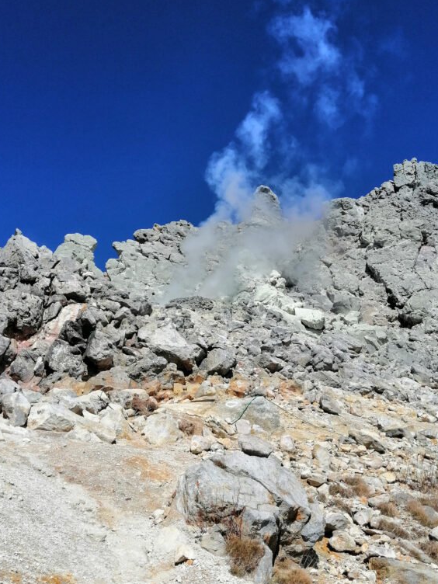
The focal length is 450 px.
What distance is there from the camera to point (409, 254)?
40903 mm

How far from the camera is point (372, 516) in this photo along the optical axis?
37.3 feet

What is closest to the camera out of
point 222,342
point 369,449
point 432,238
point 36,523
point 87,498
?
point 36,523

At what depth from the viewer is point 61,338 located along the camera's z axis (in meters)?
23.2

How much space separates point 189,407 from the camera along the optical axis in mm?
18491

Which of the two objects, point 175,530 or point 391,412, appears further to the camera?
point 391,412

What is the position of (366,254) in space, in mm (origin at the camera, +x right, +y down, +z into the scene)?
(13995, -3541, 42897)

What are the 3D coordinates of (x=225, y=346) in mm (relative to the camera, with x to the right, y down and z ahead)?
(360, 3051, 24995)

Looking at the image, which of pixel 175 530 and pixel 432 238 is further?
pixel 432 238

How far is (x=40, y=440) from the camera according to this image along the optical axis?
13.2 meters

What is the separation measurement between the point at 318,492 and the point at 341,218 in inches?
1466

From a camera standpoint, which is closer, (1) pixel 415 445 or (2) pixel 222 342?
(1) pixel 415 445

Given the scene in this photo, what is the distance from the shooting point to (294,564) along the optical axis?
938 centimetres

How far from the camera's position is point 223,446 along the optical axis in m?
15.1

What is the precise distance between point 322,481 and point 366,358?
1833cm

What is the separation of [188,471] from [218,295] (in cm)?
3227

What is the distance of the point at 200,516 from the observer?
31.5ft

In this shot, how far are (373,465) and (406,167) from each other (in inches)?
1554

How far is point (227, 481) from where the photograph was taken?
10128 millimetres

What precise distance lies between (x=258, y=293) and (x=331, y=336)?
962cm

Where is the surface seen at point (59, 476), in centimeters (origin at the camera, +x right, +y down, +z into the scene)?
(-405, 469, 1135)

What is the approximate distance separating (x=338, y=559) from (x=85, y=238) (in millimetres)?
45766

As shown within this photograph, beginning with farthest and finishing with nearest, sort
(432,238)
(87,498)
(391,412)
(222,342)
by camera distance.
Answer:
(432,238)
(222,342)
(391,412)
(87,498)
